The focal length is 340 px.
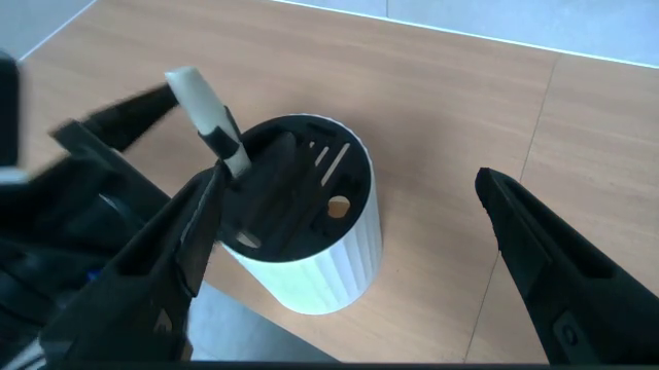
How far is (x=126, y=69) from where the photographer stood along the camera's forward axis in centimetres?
82.0

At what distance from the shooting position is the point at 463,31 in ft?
1.97

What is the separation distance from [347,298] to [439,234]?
15.7 centimetres

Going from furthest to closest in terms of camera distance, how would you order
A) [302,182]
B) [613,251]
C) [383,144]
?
[383,144], [613,251], [302,182]

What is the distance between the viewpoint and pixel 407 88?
615 mm

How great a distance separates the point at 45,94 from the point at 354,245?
0.91 metres

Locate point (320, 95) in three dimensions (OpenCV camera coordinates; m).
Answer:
(-0.012, -0.172, 0.644)

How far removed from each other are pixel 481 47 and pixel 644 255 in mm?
402

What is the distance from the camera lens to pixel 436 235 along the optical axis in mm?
456

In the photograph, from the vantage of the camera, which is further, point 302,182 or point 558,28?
point 558,28

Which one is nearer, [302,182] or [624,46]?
[302,182]

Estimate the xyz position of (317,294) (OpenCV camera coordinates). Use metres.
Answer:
(-0.010, 0.114, 0.346)

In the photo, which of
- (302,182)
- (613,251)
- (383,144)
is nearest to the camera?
(302,182)

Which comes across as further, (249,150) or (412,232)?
(412,232)

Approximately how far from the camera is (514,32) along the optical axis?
1.832ft

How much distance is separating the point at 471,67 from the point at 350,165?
0.43 m

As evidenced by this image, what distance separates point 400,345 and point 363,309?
0.191ft

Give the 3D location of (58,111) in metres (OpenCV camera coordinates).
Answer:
(-0.617, -0.168, 0.762)

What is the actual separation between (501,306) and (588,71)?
419 mm

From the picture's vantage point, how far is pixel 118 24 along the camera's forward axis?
3.021ft

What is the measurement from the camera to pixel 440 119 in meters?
0.56

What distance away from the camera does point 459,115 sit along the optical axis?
0.56 meters

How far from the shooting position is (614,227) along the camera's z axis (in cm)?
42.4
